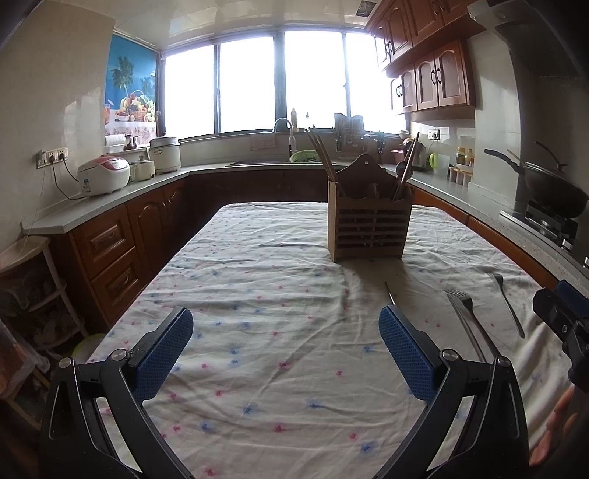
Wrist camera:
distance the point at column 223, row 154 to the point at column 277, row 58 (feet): 3.8
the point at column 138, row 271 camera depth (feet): 3.4
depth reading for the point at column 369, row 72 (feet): 5.6
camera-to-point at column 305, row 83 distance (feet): 6.1
